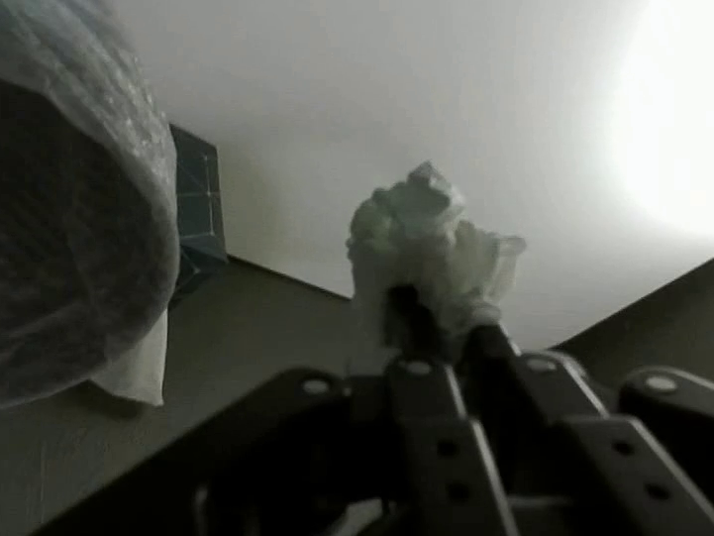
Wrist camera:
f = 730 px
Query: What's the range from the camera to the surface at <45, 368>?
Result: 39.5 centimeters
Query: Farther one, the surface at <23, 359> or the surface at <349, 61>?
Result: the surface at <349, 61>
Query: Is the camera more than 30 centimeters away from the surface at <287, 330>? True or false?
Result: true
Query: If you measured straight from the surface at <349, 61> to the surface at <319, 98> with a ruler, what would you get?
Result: 4.3 centimeters
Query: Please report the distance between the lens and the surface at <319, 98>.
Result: 62.7 centimeters
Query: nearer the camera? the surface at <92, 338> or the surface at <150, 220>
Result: the surface at <150, 220>
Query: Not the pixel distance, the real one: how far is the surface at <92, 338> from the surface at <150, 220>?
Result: 10.8 centimeters
